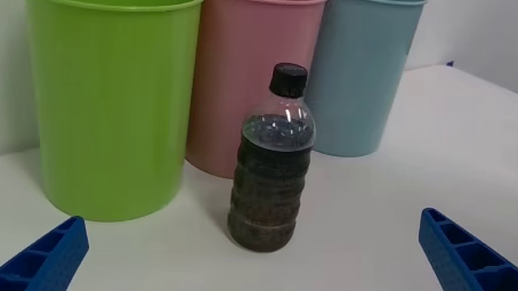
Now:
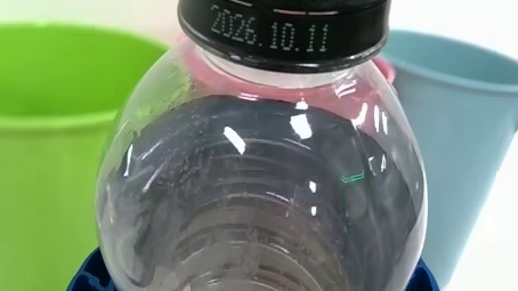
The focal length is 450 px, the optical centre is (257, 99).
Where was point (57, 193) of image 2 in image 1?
[145, 45]
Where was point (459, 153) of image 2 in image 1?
[378, 42]
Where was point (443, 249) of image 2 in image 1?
[372, 113]
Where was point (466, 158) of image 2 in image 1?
[382, 45]
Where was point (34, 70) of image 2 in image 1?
out of view
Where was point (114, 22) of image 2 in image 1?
out of view
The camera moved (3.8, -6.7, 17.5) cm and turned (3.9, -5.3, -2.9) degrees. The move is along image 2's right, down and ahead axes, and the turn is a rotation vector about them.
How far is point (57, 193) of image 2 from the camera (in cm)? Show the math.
Match in image 1: (145, 45)
Lens distortion: small
With the camera's turn undone = (145, 45) rotated by (-3.9, 5.3, 2.9) degrees = (191, 72)
Shift in x = 191 - 57 = 134 px
Pixels from centre = 191 - 257 = -66 px
Depth = (focal length * move right - pixels from centre * move ahead) / shift = (450 * 3.8 - (-66) * 17.5) / 134 = (1710 - (-1155)) / 134 = 2865 / 134 = 21.4 cm
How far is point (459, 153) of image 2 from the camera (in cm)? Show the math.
Match in image 1: (378, 42)
Lens distortion: small
With the camera's turn undone = (378, 42) rotated by (-3.9, 5.3, 2.9) degrees = (425, 79)
Shift in y = 79 - 153 = -74 px
Pixels from centre = 79 - 99 = -20 px
Depth = (focal length * move down - pixels from centre * move ahead) / shift = (450 * (-6.7) - (-20) * 17.5) / (-74) = (-3015 - (-350)) / (-74) = -2665 / (-74) = 36.0 cm
